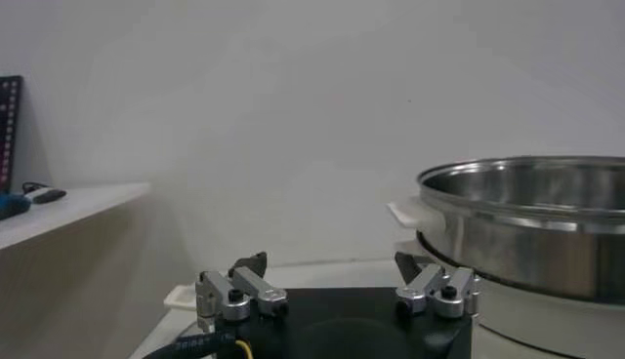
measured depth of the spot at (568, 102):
606 millimeters
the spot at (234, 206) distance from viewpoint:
685 millimeters
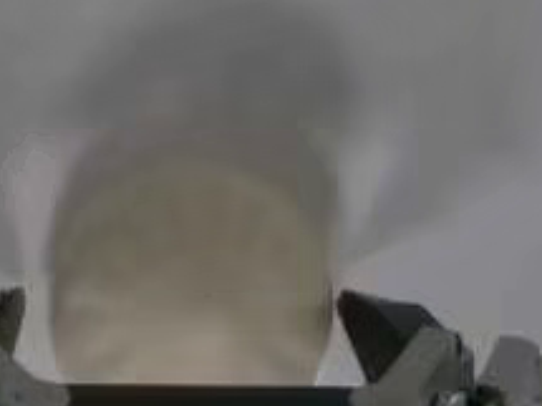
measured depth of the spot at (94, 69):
233 millimeters
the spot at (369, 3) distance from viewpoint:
252 millimeters
